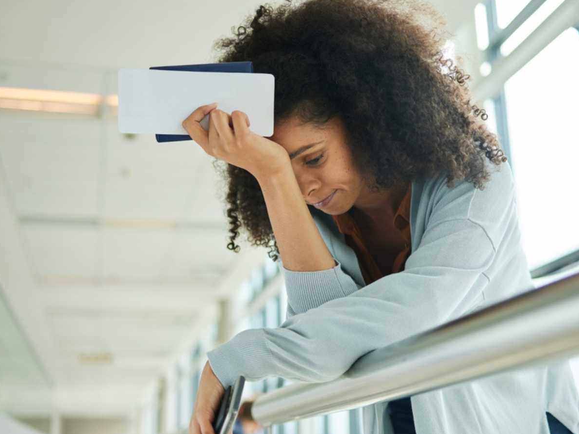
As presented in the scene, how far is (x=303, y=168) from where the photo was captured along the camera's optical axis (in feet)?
4.41

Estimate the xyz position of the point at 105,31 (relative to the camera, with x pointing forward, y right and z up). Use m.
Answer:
(4.84, -1.18, 1.19)

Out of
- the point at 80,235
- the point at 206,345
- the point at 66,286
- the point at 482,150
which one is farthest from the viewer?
the point at 206,345

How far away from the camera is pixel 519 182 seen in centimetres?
429

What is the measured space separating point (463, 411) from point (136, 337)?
13.4 m

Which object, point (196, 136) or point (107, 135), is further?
point (107, 135)

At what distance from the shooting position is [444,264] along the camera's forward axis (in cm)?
96

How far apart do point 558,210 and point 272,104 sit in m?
3.05

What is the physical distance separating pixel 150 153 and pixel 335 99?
206 inches

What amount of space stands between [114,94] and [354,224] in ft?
14.8

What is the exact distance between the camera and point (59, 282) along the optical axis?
10.3 m

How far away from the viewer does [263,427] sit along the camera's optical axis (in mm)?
1023

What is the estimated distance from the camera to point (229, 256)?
29.8ft

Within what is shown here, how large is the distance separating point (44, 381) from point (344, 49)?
14304 mm

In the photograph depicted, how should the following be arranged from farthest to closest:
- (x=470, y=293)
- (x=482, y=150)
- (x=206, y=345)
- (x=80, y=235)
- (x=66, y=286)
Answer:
(x=206, y=345), (x=66, y=286), (x=80, y=235), (x=482, y=150), (x=470, y=293)

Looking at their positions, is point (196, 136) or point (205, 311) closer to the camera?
point (196, 136)

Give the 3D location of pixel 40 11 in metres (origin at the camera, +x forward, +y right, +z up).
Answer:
(4.63, -1.53, 1.26)

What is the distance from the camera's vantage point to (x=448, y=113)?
4.35 ft

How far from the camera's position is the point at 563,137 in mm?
3885

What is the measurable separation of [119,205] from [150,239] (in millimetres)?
986

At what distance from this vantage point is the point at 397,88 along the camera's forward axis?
136 cm

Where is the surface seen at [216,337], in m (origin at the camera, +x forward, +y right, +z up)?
(11.82, -1.14, -1.89)

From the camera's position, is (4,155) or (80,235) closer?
(4,155)
